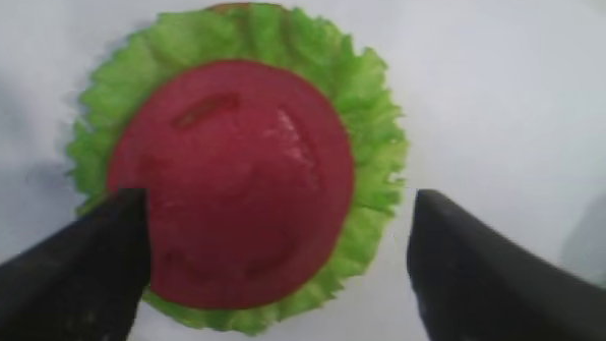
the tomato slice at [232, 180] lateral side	left
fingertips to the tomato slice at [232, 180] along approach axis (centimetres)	2.7
